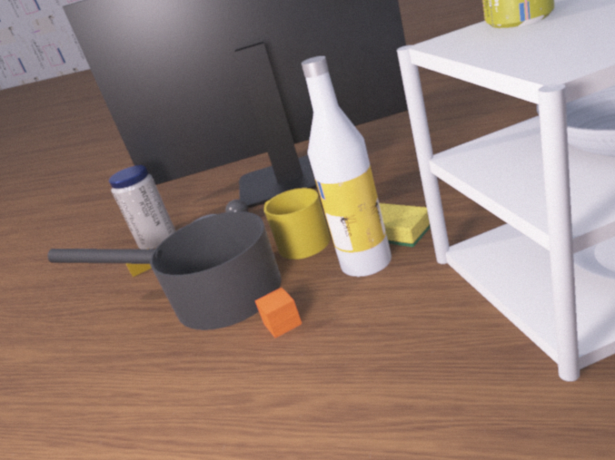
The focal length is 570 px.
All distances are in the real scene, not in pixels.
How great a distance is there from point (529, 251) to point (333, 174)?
0.27 meters

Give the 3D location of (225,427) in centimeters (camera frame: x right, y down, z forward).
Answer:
(-9.0, 21.7, 62.4)

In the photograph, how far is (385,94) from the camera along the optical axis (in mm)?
1125

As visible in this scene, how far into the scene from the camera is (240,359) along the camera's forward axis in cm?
71.9

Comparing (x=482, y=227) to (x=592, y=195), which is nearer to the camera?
(x=592, y=195)

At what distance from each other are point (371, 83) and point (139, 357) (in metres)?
0.67

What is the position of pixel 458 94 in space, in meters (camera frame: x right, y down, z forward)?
(0.365, -0.328, 1.367)

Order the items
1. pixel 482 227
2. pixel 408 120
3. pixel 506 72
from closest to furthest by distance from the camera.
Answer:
1. pixel 506 72
2. pixel 482 227
3. pixel 408 120

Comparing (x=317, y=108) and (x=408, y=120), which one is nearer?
(x=317, y=108)

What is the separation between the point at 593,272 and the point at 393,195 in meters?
0.43

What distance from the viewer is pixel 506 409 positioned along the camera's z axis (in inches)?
21.37

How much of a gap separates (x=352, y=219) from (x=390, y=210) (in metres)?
0.14

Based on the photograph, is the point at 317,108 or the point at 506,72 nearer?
the point at 506,72

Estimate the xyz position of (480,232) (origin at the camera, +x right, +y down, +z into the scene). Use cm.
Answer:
(25.2, 0.4, 82.2)

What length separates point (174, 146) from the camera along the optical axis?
1.13m

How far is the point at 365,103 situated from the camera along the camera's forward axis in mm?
1129

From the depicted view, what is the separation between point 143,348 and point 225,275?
0.17m

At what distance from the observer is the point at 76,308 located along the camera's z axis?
3.120ft

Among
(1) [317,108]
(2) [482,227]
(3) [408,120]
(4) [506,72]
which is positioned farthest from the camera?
(3) [408,120]

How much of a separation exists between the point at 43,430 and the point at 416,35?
5.842 feet

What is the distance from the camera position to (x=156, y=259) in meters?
0.83

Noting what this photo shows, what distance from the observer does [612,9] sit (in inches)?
22.15

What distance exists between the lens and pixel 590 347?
0.56m
